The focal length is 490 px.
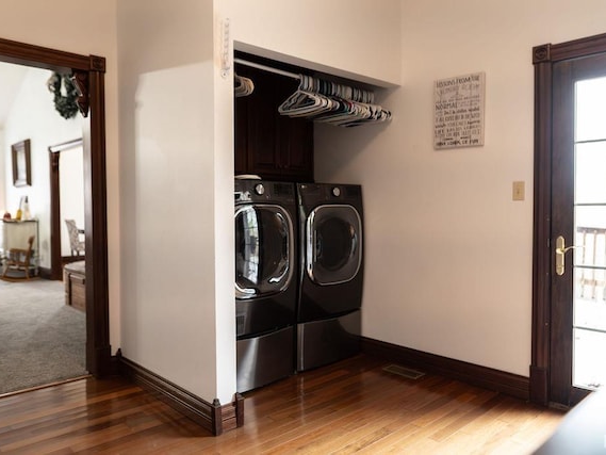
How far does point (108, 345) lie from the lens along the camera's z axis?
3324 mm

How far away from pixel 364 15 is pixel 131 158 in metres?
1.78

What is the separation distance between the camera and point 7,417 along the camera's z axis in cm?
270

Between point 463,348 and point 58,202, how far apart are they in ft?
22.0

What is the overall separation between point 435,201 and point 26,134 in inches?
299

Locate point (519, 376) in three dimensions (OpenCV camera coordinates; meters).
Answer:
(1.28, 0.88, 2.85)

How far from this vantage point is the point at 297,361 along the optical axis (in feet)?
10.8

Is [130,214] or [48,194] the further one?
[48,194]

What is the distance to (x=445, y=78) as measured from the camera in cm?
316

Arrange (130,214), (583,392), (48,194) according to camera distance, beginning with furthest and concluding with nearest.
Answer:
1. (48,194)
2. (130,214)
3. (583,392)

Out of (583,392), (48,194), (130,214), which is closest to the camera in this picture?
(583,392)

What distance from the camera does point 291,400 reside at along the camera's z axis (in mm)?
2870

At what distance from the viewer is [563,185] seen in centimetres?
268

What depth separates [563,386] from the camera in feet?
8.86

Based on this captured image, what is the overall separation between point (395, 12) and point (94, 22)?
2030 mm

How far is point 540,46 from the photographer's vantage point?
2.72 m

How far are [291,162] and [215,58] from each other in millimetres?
1421

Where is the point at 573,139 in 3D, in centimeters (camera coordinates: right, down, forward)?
(149, -49, 265)

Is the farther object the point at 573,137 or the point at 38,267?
the point at 38,267

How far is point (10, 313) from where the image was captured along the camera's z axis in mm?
5305

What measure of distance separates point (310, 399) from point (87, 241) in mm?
1817

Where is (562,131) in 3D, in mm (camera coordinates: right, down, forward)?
(1445, -533, 2674)
